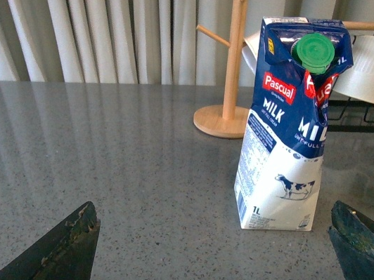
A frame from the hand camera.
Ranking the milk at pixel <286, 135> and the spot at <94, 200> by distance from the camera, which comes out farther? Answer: The spot at <94, 200>
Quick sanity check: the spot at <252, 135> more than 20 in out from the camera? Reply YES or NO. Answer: NO
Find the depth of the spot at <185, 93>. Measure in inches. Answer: 27.0 in
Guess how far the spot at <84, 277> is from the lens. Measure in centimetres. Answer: 8.8 cm
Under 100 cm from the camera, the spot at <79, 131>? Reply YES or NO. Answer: YES
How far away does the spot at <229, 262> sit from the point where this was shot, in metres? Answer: 0.257 m
